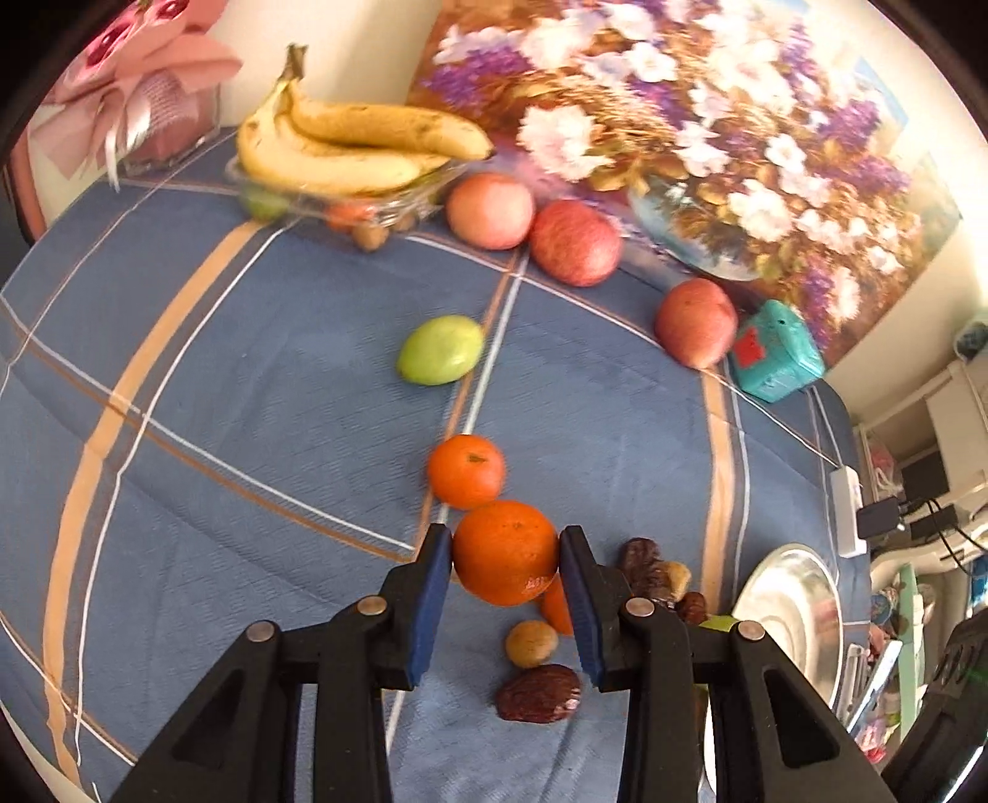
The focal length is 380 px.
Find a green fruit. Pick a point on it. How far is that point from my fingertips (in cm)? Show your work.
Where the fingertips would meet: at (499, 532), depth ≈ 13.1 cm
Green fruit: at (444, 346), depth ≈ 21.1 cm
Forward = object depth - fingertip depth = 21.1 - 13.1 = 8.0 cm
Right of the fingertips ≈ -3.1 cm
Down from the fingertips ≈ -8.4 cm
Straight-line distance = sqrt(forward^2 + right^2 + down^2) = sqrt(8.0^2 + (-3.1)^2 + (-8.4)^2) = 12.0 cm
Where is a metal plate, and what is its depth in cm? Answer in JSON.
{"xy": [790, 592], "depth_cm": 26.0}
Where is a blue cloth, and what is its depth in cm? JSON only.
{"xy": [214, 436], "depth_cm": 17.4}
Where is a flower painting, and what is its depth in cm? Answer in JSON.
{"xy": [739, 149], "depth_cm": 21.8}
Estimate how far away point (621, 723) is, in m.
0.179
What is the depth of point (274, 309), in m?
0.216
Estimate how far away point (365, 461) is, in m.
0.201
